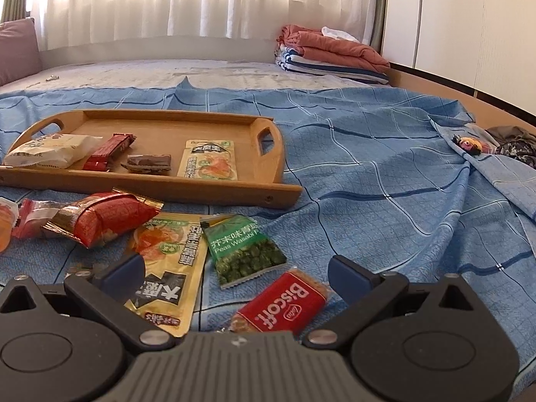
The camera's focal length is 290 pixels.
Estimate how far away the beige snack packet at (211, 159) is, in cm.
35.0
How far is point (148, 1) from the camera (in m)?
1.370
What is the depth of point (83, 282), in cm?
7.6
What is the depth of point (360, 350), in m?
0.050
